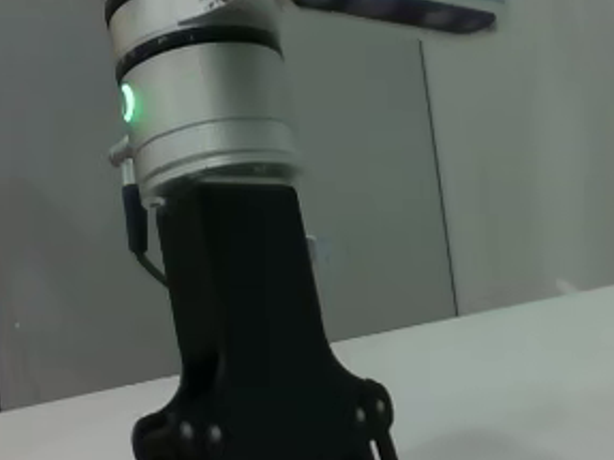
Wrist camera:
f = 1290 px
Q: Give me the depth of the spot at x=461, y=80.
A) 4.1 feet B) 6.5 feet C) 2.6 feet
A: B
Q: depth of the spot at x=22, y=307
A) 12.3 feet B) 6.9 feet
A: B
Q: Distance of the spot at x=469, y=204 from camera < 17 feet?
A) Yes B) No
A: A
Q: distance camera the spot at x=108, y=307
A) 2.8 feet B) 1.7 feet C) 4.4 feet D) 7.0 feet
A: D
Q: Okay, how far behind the spot at x=572, y=420 does the spot at x=612, y=108 sit?
A) 2.7 feet B) 4.1 feet
A: A
Q: Distance, the spot at x=612, y=108 to the spot at x=22, y=307?
A) 2.0 feet B) 6.0 feet C) 3.5 feet
A: C
